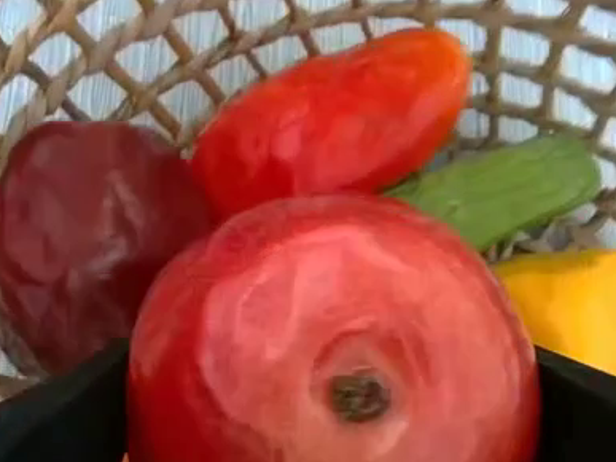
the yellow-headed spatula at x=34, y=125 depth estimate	Yellow-headed spatula not found.
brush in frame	NO.
red apple (x, y)	x=328, y=397
